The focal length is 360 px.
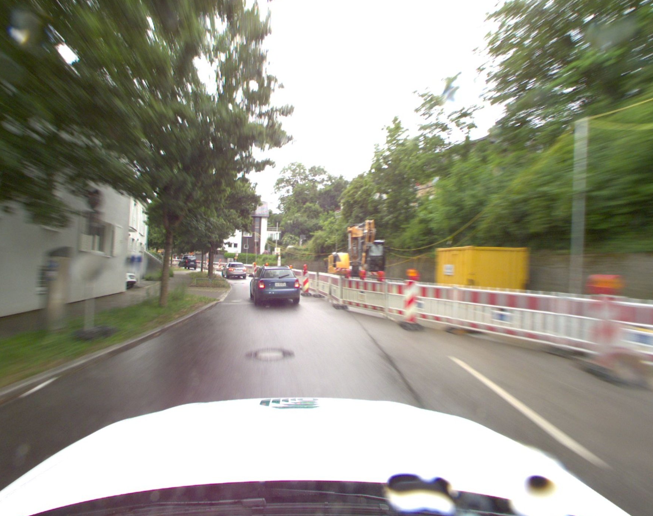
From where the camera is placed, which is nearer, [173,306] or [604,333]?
[604,333]

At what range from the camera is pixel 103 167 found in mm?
5923

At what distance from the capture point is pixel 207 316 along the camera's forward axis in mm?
10123

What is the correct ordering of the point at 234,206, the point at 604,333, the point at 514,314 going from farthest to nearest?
the point at 234,206, the point at 514,314, the point at 604,333

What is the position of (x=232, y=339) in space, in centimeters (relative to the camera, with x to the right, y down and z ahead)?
(-196, 165, 722)

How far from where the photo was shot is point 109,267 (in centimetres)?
1311

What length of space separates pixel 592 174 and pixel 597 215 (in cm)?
121

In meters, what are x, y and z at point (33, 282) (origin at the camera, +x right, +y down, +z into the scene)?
(-8.11, 0.67, 9.02)

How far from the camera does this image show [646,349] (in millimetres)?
7562

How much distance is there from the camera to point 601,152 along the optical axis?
40.0ft

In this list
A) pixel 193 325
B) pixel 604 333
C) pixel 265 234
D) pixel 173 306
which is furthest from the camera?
pixel 265 234

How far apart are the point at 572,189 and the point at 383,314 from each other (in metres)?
7.01

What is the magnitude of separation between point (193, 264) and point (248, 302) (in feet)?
124

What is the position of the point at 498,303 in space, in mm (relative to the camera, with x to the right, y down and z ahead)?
(3558, 951, 8114)

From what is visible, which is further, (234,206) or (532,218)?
(234,206)

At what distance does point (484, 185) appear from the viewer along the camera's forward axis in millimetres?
18270

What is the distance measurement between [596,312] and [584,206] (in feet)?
24.4

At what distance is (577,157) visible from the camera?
1388 centimetres

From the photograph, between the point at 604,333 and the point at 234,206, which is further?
the point at 234,206

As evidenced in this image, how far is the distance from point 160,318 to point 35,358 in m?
3.94

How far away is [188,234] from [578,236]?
41.5ft

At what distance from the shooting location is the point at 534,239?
14725 millimetres

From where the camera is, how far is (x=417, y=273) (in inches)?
947
